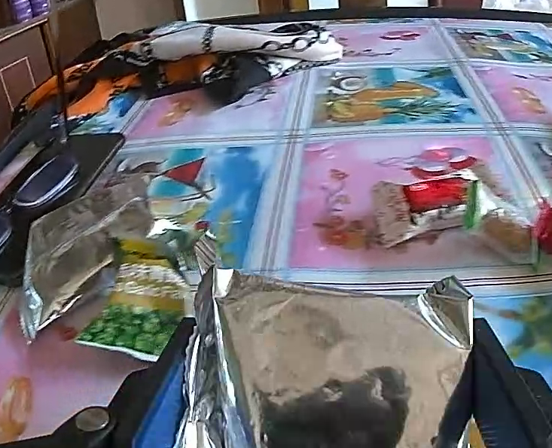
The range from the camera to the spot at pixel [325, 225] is 24.5 cm.
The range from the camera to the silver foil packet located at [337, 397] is 9.5 cm.
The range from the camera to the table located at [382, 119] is 33.4 cm.
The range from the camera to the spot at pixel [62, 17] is 130.2 cm.
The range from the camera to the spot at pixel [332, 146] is 30.8 cm.
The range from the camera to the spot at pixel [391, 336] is 10.1 cm.
